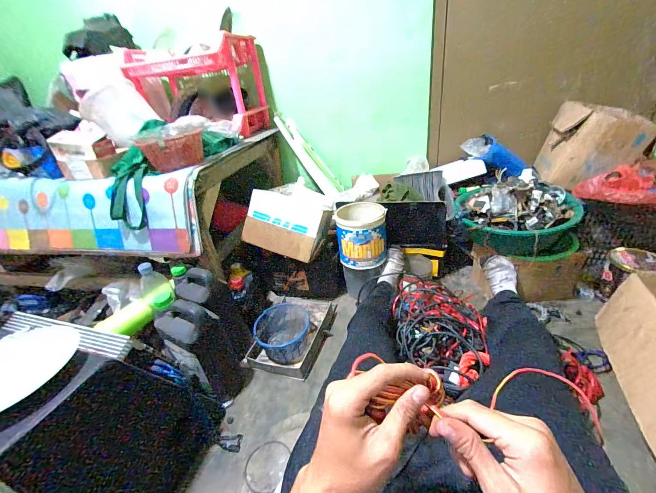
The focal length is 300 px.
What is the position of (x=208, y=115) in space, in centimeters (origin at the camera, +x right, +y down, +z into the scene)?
(-51.9, -57.1, 130.4)

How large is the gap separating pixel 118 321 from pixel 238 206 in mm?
550

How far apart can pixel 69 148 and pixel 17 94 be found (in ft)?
2.88

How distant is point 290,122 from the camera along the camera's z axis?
53.20 inches

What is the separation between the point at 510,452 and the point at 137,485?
32.26 inches

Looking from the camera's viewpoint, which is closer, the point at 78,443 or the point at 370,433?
the point at 370,433

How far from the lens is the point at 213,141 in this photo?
102.2 cm

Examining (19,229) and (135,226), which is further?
(19,229)

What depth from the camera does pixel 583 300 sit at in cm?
101.4

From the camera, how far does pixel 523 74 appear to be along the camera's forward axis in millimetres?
1217

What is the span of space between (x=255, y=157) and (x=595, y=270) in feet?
4.26

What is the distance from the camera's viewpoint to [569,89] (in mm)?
1198

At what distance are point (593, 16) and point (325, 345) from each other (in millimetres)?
1509

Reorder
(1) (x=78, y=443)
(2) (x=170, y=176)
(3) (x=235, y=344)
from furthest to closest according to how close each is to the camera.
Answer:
(3) (x=235, y=344) → (2) (x=170, y=176) → (1) (x=78, y=443)

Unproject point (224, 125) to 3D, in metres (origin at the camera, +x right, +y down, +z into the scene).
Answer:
(-0.363, -0.423, 1.050)

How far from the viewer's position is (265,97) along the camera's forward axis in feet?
4.47

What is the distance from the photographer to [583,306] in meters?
1.00

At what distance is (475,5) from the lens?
1.11 meters

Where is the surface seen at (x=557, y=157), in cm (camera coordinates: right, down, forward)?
(83.1, -32.0, 108.2)

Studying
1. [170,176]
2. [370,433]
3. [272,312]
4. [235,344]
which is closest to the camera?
[370,433]

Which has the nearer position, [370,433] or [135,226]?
[370,433]

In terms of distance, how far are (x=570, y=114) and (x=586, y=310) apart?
26.42 inches

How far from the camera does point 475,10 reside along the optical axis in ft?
3.68
